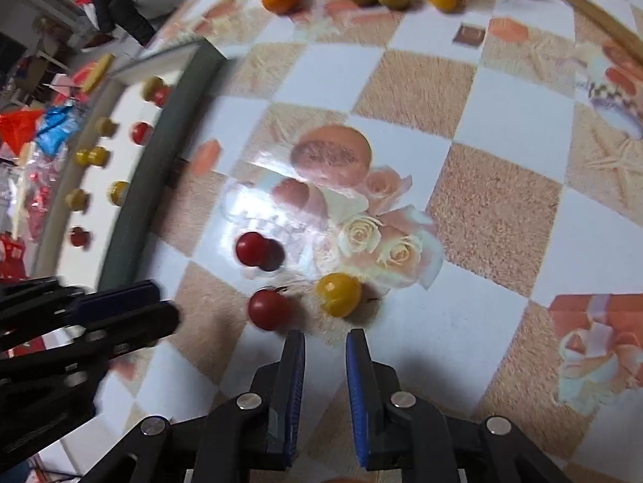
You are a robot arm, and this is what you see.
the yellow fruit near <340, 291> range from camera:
0.147 meters
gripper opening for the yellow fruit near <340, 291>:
0.020 meters
